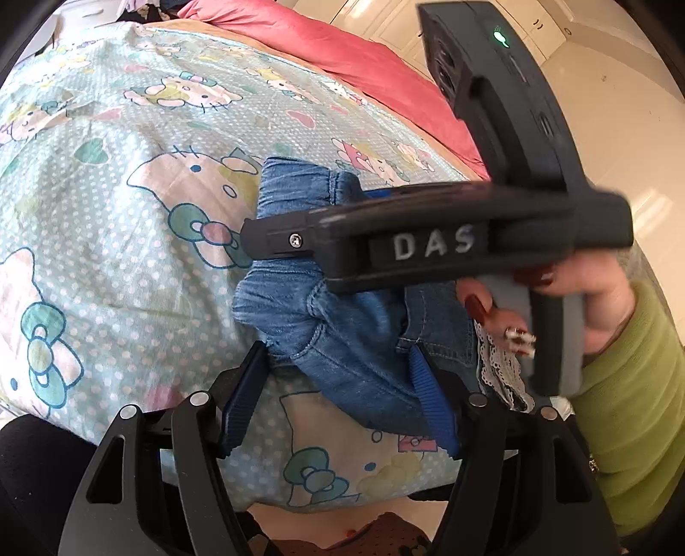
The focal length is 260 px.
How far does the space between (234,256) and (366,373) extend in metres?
0.081

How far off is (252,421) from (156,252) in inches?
3.28

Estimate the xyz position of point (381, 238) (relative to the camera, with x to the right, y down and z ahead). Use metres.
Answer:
(0.011, -0.011, 0.067)

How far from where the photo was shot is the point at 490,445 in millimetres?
49

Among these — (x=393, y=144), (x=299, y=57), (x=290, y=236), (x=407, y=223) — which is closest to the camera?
(x=407, y=223)

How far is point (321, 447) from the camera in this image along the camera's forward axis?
10.6 centimetres

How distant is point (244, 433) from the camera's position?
0.073 meters

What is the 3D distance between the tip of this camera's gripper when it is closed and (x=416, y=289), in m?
0.051

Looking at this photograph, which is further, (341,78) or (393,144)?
(341,78)

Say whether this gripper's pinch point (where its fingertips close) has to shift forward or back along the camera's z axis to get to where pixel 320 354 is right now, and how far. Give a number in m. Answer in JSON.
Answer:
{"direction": "back", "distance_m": 0.035}

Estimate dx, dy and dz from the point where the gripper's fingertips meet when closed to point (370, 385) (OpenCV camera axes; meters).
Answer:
(0.012, 0.007, -0.030)

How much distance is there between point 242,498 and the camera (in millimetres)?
76

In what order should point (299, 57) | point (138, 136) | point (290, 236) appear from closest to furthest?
point (290, 236) < point (138, 136) < point (299, 57)

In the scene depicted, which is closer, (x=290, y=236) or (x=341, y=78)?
(x=290, y=236)

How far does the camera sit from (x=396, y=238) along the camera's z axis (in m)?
0.066

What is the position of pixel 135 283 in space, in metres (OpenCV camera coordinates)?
(-0.086, 0.000, 0.086)

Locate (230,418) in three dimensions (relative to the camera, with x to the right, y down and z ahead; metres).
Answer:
(-0.033, 0.041, 0.066)

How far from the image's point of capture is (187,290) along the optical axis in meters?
0.098

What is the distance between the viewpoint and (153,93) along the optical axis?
0.153 metres

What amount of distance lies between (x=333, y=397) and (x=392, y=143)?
1.334 feet

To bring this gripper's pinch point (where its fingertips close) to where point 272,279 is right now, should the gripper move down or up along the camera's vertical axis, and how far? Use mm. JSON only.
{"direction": "up", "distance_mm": 36}

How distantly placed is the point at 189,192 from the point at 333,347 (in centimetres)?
10.9

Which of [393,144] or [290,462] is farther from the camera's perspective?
[393,144]

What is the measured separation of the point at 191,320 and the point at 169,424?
0.045 metres

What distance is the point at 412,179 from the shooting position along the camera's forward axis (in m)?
0.338

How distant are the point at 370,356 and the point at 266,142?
0.652 feet

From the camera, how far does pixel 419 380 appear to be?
0.322 ft
